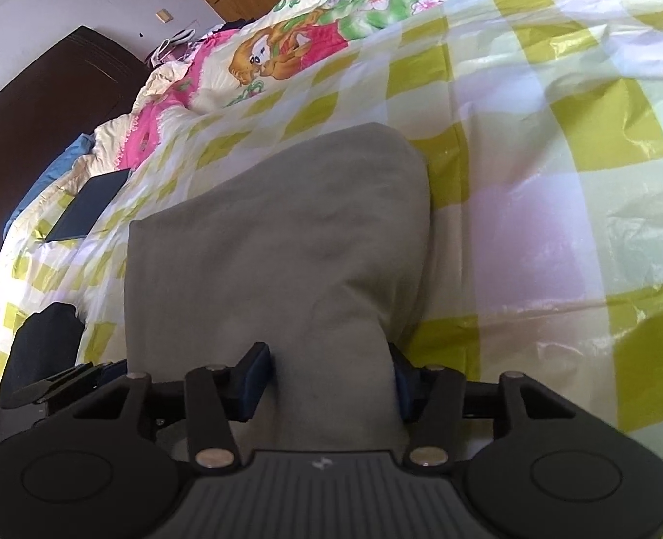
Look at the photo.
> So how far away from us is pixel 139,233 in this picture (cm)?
22.5
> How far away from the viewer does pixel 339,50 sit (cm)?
40.5
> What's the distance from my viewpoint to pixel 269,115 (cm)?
38.0
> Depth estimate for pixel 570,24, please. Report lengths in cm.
17.9
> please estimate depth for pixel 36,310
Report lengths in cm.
54.3
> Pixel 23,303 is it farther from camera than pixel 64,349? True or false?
True
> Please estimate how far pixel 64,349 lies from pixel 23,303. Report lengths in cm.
35.6
